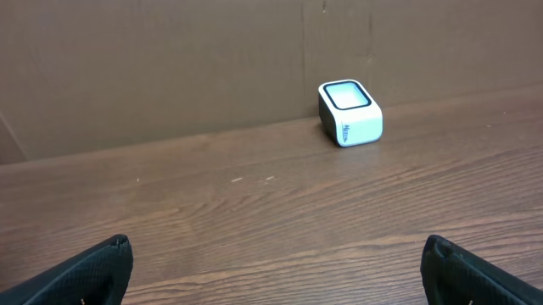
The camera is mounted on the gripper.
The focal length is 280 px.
sensor-to-point (305,257) distance (centimetres): 30.1
Euclidean distance point (207,13) to point (425,198) (centimetres): 48.5
more distant: point (241,145) or point (366,165): point (241,145)
camera distance point (351,93) minus point (425,198) (centimetres): 15.9
point (305,257) to point (241,145) straight line (centimetres): 30.1
sensor-to-point (355,285) distance (centimetres): 26.6
